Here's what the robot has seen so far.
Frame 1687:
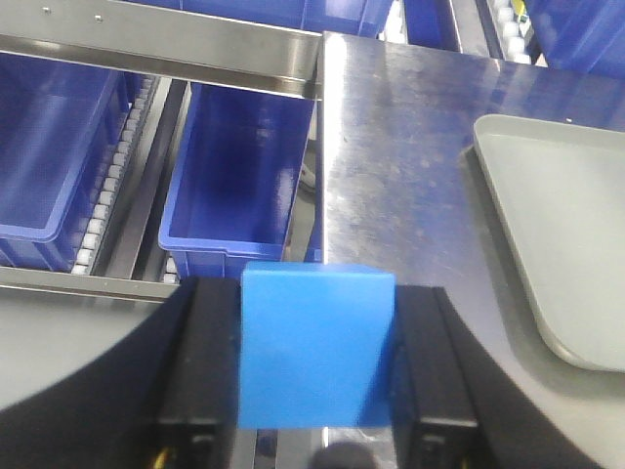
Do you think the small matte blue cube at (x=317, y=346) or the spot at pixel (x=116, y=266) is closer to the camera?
small matte blue cube at (x=317, y=346)

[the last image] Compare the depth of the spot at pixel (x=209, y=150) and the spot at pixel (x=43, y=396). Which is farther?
spot at pixel (x=209, y=150)

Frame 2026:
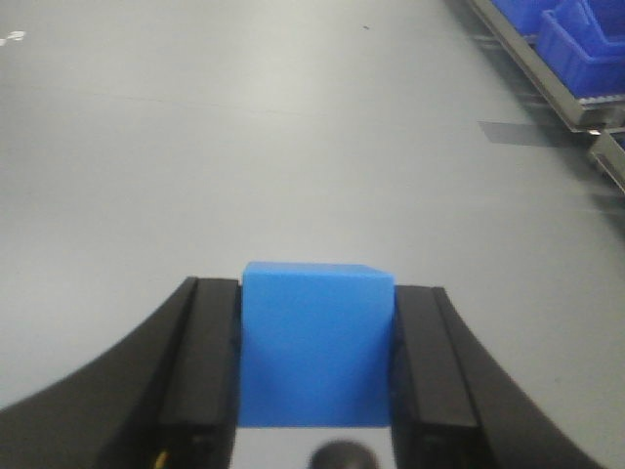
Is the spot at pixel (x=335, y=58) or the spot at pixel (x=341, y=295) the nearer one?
spot at pixel (x=341, y=295)

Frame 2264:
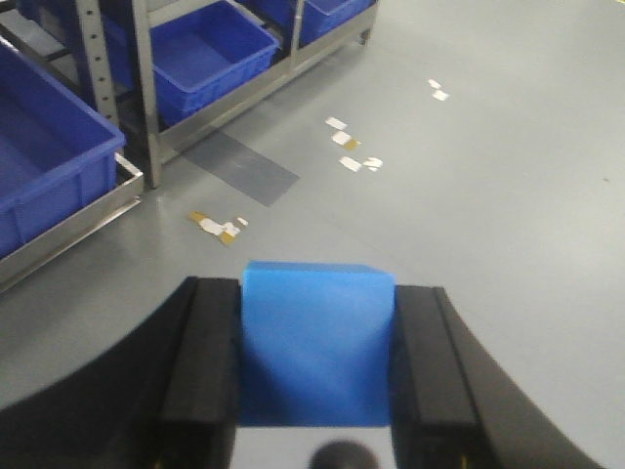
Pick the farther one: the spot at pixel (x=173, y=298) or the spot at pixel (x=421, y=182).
spot at pixel (x=421, y=182)

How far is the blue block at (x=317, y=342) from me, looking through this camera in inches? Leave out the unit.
4.3

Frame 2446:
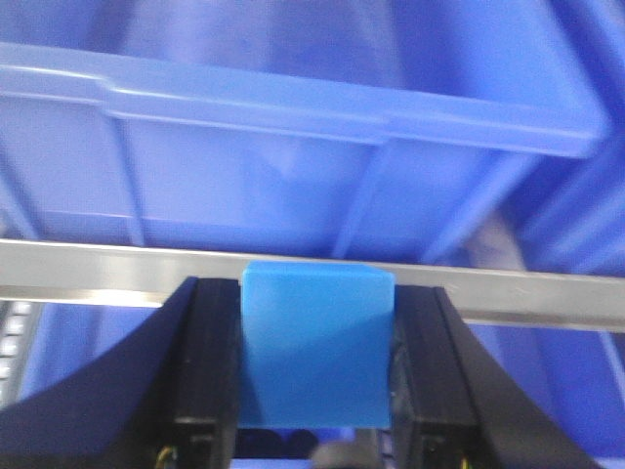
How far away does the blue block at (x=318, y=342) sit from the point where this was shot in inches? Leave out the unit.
4.2

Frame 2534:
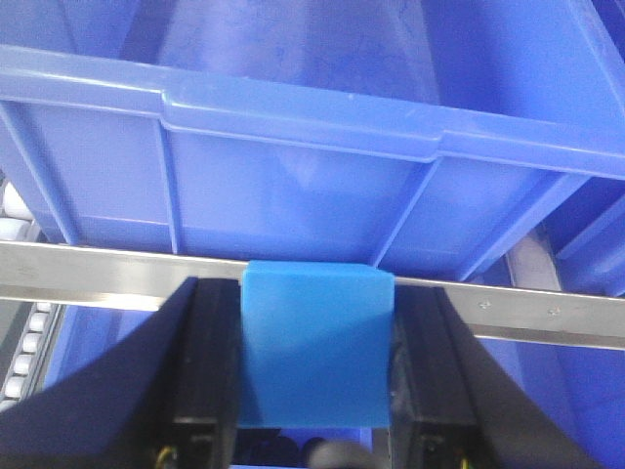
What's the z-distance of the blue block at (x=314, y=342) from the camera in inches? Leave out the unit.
4.2

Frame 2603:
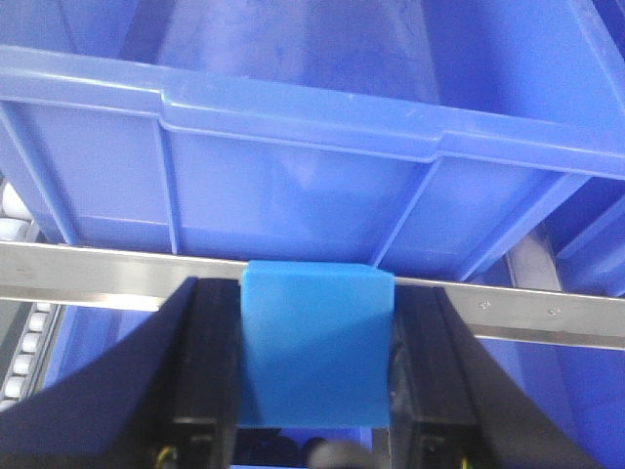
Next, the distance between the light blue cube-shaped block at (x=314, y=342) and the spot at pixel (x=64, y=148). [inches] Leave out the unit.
6.5

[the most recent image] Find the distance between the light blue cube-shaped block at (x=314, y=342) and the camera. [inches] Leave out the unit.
4.2

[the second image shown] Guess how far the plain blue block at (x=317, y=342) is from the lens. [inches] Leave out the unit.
4.1

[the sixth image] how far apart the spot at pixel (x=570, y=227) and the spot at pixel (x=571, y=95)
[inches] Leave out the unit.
4.7

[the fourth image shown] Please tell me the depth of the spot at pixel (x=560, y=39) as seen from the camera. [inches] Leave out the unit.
11.5

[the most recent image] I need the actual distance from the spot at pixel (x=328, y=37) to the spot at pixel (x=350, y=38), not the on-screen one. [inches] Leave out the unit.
1.0

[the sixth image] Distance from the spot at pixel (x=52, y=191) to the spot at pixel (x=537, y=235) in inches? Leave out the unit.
13.7

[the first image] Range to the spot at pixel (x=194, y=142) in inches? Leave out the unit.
38.6

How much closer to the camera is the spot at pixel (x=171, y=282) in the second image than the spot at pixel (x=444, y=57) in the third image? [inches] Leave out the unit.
33.3

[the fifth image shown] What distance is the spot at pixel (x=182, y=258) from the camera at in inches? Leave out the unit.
11.1

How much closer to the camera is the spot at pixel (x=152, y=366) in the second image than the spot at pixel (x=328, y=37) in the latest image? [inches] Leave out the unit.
17.3

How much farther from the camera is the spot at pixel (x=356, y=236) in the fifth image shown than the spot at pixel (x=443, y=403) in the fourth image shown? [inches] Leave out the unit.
7.6

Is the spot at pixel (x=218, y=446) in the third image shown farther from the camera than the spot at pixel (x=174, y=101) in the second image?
no

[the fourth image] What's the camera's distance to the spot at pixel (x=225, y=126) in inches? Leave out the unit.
8.7

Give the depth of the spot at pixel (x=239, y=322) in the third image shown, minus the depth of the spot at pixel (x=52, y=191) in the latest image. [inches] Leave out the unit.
-5.5

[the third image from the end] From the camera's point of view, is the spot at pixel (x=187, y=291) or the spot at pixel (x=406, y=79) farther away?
spot at pixel (x=406, y=79)

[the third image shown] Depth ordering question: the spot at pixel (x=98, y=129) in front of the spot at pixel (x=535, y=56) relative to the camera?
yes

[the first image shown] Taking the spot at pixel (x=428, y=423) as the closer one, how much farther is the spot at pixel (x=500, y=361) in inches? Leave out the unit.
8.7

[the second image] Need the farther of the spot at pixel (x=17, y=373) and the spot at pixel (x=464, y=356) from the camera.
spot at pixel (x=17, y=373)

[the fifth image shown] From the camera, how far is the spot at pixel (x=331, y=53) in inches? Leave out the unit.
19.6

